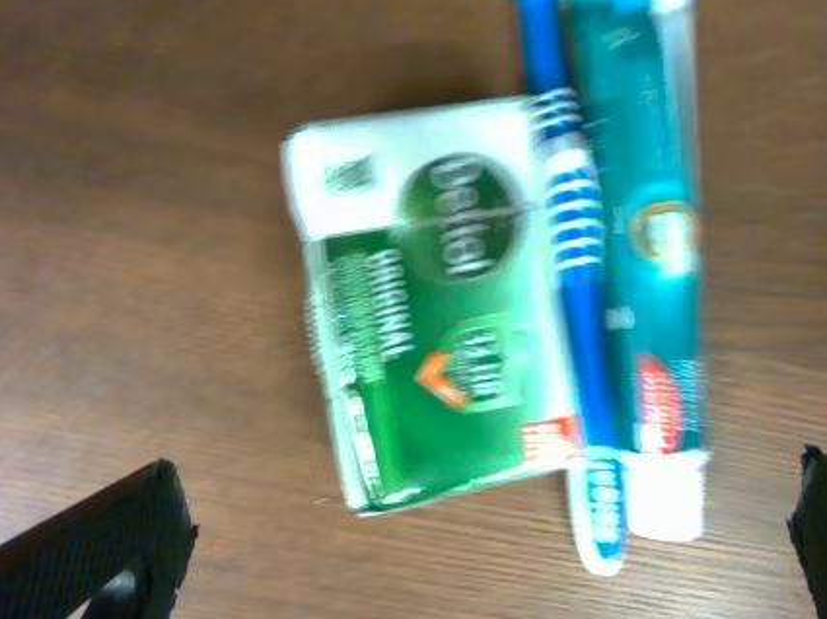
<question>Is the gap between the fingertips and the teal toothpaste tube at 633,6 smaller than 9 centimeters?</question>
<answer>no</answer>
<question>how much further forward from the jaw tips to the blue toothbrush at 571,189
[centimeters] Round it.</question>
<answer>8 centimeters</answer>
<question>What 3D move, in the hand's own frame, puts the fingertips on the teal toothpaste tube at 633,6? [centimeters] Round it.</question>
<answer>4 centimeters to the right, then 6 centimeters up, then 10 centimeters forward</answer>
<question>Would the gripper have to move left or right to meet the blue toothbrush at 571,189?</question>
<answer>right</answer>
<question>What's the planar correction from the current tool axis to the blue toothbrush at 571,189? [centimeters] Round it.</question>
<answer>2 centimeters to the right, then 2 centimeters up</answer>
